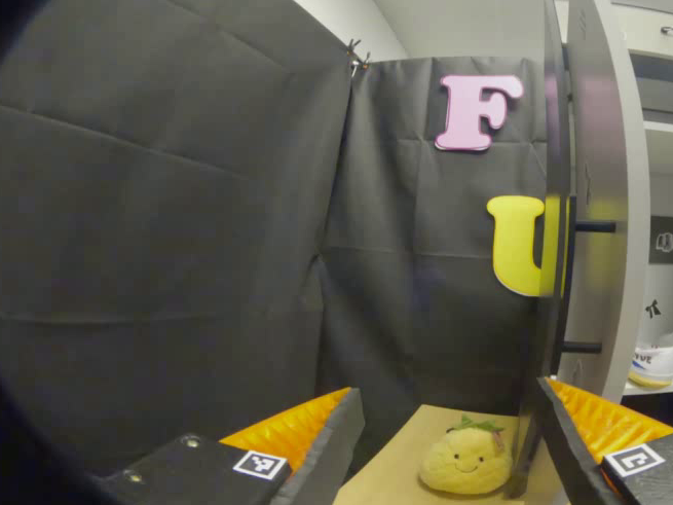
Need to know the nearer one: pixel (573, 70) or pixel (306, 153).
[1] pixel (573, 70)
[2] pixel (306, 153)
[1] pixel (573, 70)
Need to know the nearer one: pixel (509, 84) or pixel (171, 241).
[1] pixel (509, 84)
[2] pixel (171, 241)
[2] pixel (171, 241)
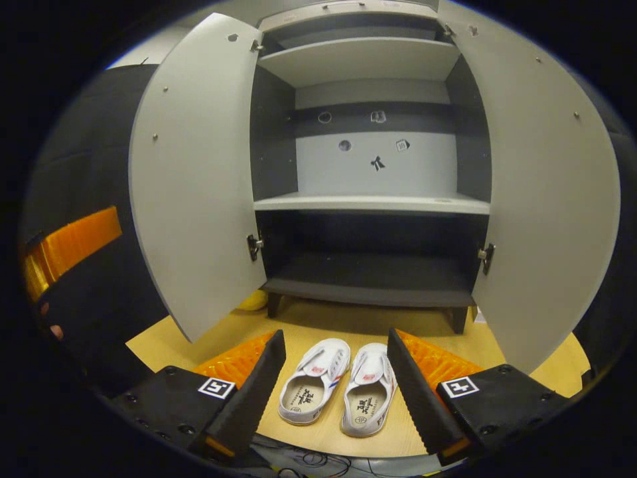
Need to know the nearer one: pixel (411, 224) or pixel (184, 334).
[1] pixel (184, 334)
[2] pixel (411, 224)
[1] pixel (184, 334)
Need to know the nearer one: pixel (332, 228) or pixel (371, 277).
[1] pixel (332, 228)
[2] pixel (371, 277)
[2] pixel (371, 277)
